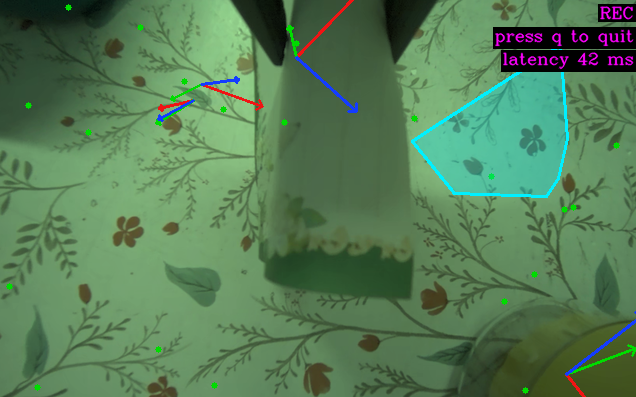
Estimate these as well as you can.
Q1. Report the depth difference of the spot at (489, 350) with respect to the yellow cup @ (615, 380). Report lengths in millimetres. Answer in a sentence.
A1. Seen from the camera, the spot at (489, 350) lies further off than the yellow cup @ (615, 380) by about 50 mm.

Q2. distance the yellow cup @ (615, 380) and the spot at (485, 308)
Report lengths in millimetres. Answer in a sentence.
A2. The spot at (485, 308) lies at a distance from the yellow cup @ (615, 380) of about 63 mm.

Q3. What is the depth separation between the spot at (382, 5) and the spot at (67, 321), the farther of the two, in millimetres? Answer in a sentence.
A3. The additional distance from the camera to the spot at (67, 321), beyond the spot at (382, 5), is 65 mm.

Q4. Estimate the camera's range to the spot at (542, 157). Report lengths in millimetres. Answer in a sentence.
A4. The depth of the spot at (542, 157) is 143 mm.

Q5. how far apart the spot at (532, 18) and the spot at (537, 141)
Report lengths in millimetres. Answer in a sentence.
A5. The Euclidean distance from the spot at (532, 18) to the spot at (537, 141) measures 74 mm.

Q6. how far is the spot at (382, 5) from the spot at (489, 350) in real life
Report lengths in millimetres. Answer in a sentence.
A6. A string stretched from the spot at (489, 350) to the spot at (382, 5) would measure 149 mm.

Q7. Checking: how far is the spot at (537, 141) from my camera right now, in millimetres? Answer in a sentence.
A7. The camera sees the spot at (537, 141) at a depth of 145 mm.

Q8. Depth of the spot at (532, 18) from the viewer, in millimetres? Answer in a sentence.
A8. From the look of it, the spot at (532, 18) is 152 mm from the camera.

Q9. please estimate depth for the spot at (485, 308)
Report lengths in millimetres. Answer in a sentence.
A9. The estimated depth of the spot at (485, 308) from the camera is 137 mm.

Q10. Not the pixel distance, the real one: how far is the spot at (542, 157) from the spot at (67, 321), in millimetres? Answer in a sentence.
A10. The spot at (67, 321) lies at a distance from the spot at (542, 157) of about 274 mm.

